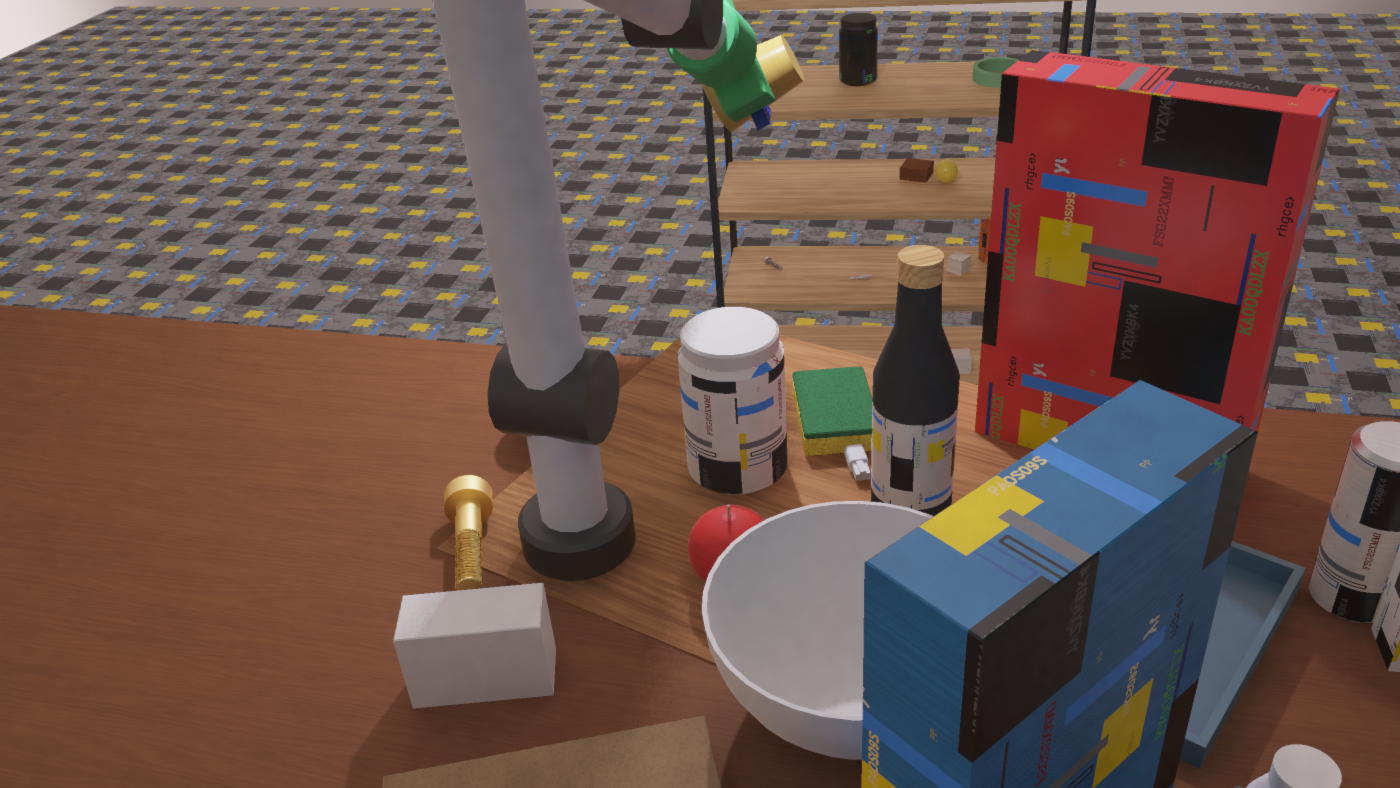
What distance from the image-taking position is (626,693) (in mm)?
786

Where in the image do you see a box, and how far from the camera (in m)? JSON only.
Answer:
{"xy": [476, 645], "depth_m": 0.759}

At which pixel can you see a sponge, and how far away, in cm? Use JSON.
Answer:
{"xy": [833, 409], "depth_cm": 99.9}

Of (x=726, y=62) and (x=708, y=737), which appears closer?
(x=708, y=737)

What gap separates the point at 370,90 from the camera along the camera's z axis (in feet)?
15.441

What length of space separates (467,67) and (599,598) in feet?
1.279

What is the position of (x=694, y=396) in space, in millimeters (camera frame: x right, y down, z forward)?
(-4, 2, 905)

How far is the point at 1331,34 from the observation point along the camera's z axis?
14.735 ft

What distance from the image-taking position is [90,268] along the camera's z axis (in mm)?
3520

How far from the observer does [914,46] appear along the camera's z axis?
15.434 feet

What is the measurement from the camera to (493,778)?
0.701 m

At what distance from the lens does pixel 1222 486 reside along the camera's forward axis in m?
0.521

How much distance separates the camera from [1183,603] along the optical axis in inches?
21.62

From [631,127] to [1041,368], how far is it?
11.204ft

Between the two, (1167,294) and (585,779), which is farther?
(1167,294)

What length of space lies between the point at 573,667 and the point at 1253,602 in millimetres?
468

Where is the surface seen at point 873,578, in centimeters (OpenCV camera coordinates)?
(6.9, 7.3, 46.9)

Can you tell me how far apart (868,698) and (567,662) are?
1.145 feet

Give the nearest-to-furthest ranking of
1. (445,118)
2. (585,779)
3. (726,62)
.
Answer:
(585,779), (726,62), (445,118)
